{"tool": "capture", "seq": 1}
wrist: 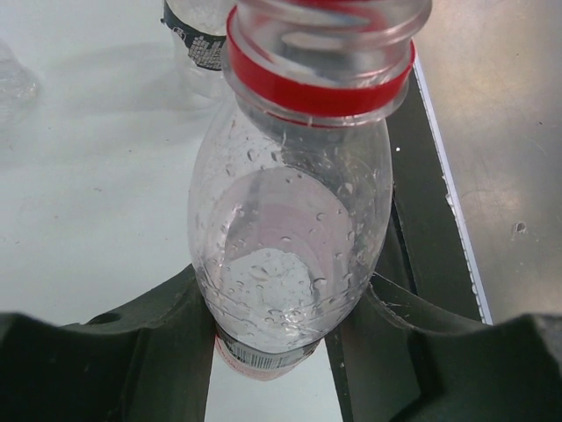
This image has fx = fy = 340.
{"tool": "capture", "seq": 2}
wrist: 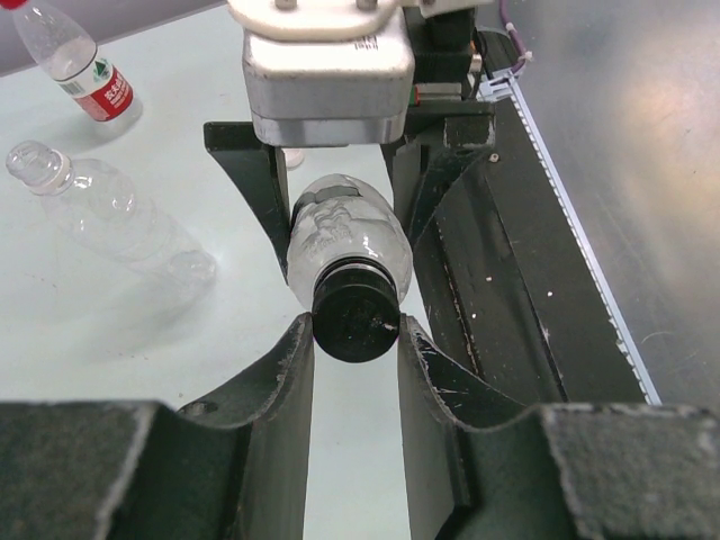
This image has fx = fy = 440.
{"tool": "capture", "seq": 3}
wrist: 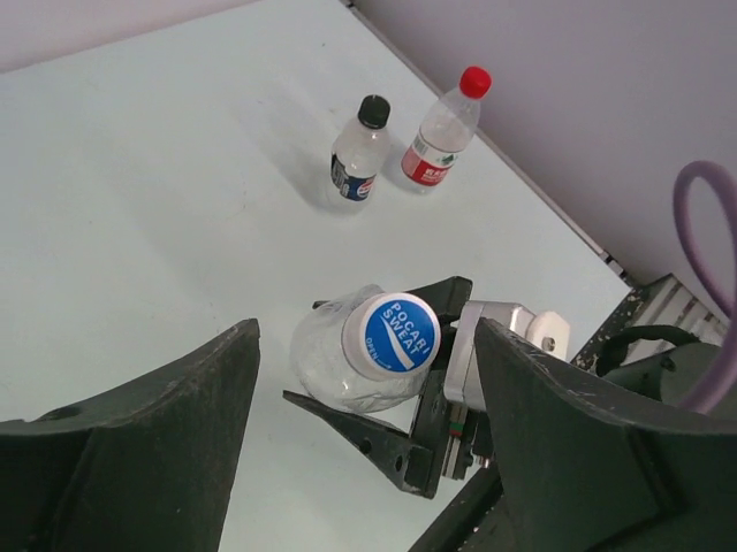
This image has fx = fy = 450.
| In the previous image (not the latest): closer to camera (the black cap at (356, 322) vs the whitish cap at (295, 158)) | The black cap. |
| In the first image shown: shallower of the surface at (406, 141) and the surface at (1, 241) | The surface at (1, 241). |
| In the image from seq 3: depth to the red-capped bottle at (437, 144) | 53.2 centimeters. |
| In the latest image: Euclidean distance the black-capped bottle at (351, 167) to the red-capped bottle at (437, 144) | 11.5 centimeters. |
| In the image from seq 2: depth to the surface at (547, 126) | 45.3 centimeters. |
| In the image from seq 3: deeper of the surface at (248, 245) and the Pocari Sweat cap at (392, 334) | The surface at (248, 245). |
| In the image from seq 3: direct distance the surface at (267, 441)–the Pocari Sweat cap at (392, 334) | 31.9 centimeters. |
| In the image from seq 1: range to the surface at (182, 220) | 29.9 centimeters. |
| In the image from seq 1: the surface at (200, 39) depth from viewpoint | 22.2 centimeters. |
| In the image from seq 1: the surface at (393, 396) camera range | 7.1 centimeters. |
